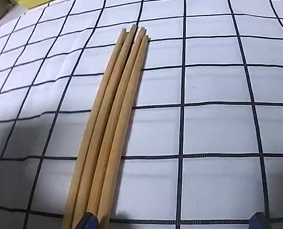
Estimate the distance from the camera to the spot at [100, 12].
[a] 27.1 centimeters
[b] 14.1 centimeters
[c] 52.2 centimeters
a

Tell me by how much the spot at [82, 125] is farther from the camera than the spot at [252, 163].
[a] 7.8 centimeters
[b] 4.3 centimeters
[c] 2.4 centimeters
[d] 1.3 centimeters
b

The spot at [84, 23] — depth?
[a] 26.6 centimeters
[b] 39.5 centimeters
[c] 12.1 centimeters
[d] 17.9 centimeters
a

